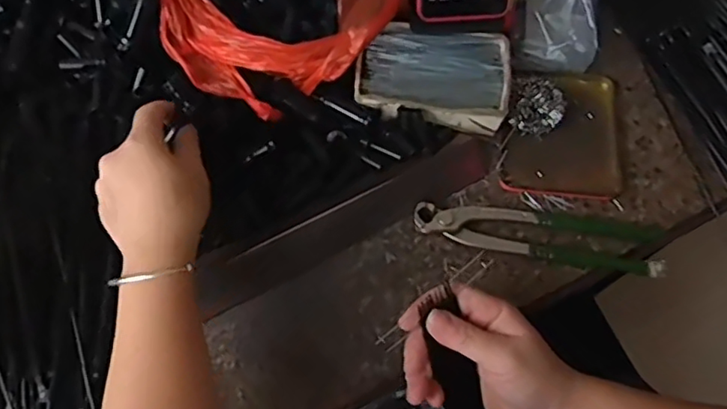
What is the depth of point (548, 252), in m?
0.466
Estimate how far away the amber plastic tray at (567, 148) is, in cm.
52.4
